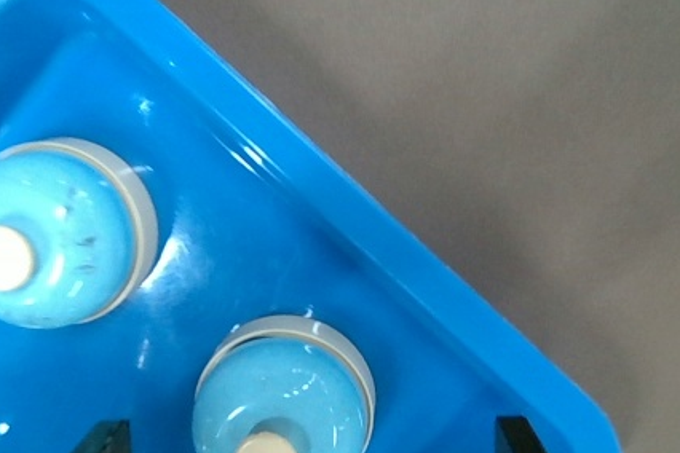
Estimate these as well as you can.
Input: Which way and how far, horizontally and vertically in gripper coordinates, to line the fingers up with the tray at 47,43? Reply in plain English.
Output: You'd move 9.0 centimetres to the left and 10.8 centimetres up.
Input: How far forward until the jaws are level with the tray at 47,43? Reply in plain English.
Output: Approx. 5.3 centimetres.
